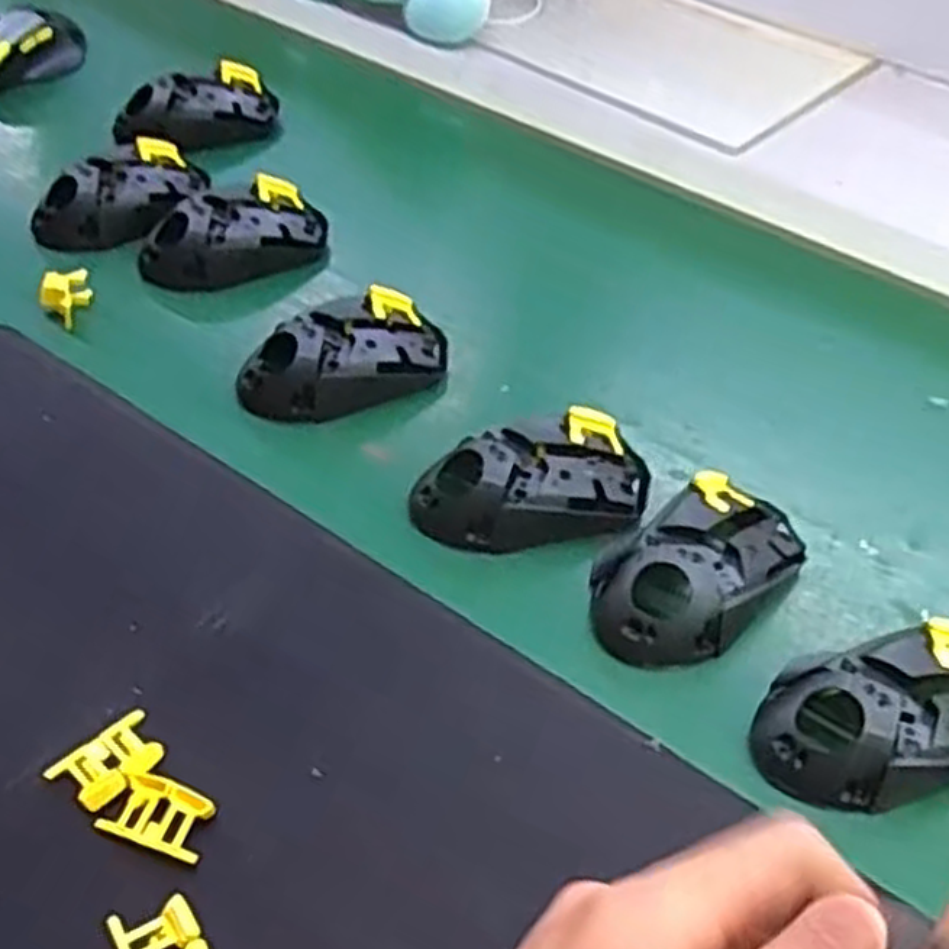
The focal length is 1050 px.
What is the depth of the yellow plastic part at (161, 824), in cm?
40.6
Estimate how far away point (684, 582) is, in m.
0.470
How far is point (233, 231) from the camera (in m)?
0.640
